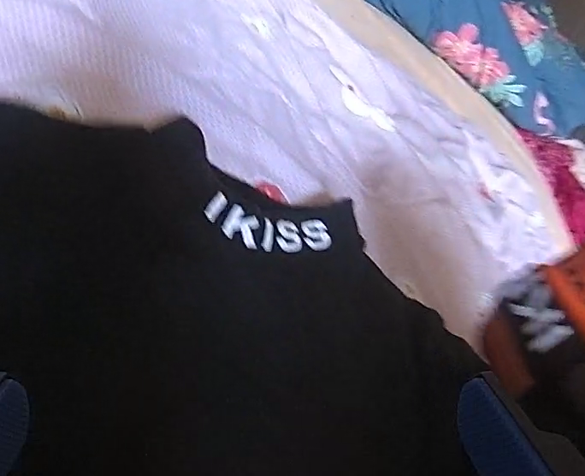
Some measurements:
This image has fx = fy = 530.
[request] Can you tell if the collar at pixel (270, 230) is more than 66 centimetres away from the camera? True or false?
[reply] false
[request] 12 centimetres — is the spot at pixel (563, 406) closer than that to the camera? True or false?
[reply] false
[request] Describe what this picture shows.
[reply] A black garment with white lettering along its neck edge lies on a pale lilac, textured cloth, with floral fabric in the upper right corner and a blurry orange-and-black object at the right edge.
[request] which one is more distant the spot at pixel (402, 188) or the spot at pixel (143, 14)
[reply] I think the spot at pixel (402, 188).
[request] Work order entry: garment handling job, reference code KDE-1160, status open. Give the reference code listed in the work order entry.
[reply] KDE-1160
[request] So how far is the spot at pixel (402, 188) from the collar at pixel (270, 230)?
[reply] About 22.5 centimetres.
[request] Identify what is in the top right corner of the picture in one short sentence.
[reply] It is a blue fabric with a pink floral pattern.
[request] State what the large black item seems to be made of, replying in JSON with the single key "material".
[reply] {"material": "fabric"}
